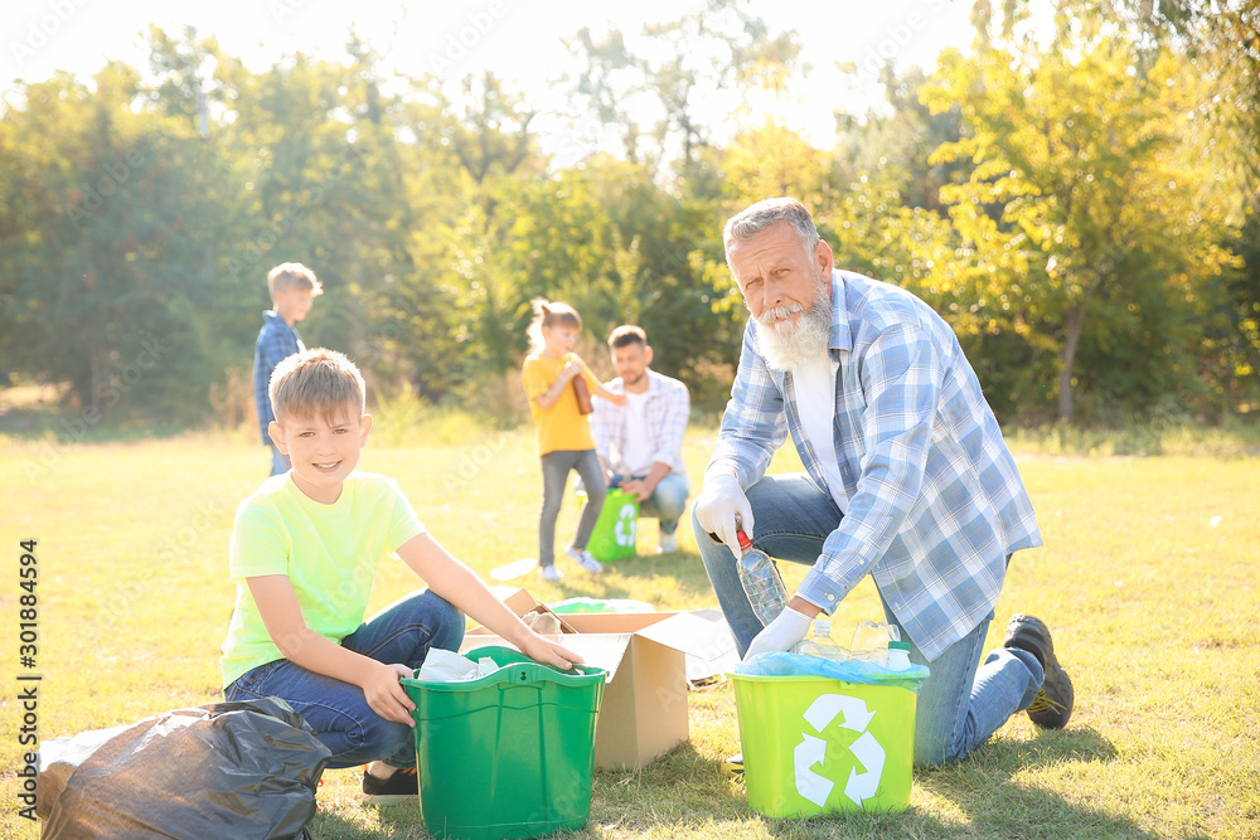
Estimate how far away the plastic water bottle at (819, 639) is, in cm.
251.8
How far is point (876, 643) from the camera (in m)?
2.70
